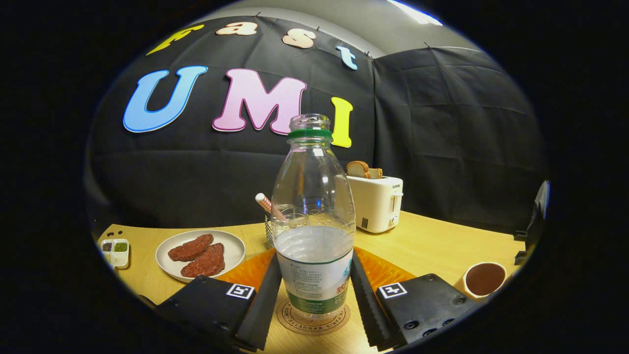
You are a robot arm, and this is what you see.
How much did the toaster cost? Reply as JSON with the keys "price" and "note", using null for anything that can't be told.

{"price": null, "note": "The photo doesn't show what the toaster cost."}

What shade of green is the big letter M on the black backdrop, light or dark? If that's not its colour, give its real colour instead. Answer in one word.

Pink

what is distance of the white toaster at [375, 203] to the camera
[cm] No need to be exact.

39 cm

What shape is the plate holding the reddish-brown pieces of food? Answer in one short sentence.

The plate is round.

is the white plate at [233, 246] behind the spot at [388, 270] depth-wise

Yes

